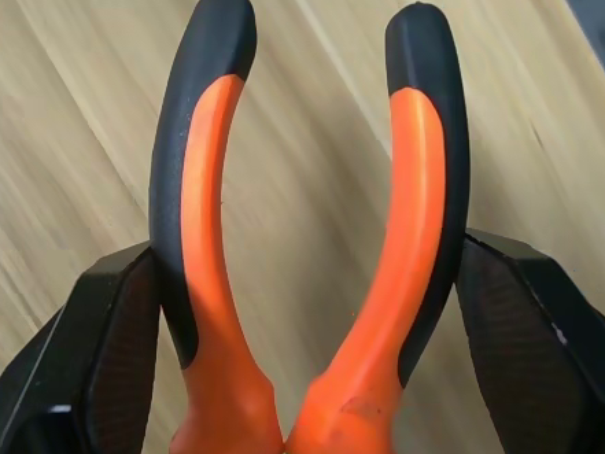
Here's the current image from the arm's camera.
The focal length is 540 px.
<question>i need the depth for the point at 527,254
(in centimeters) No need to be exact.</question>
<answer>9 centimeters</answer>
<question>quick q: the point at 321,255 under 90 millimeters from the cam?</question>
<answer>no</answer>
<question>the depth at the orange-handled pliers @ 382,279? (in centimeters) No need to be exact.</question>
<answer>9 centimeters</answer>
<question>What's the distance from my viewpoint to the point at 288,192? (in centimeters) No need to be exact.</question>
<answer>17 centimeters</answer>
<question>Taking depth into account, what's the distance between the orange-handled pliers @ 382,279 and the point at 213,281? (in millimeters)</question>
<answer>28 millimeters</answer>
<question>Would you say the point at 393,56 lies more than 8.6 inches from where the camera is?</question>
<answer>no</answer>
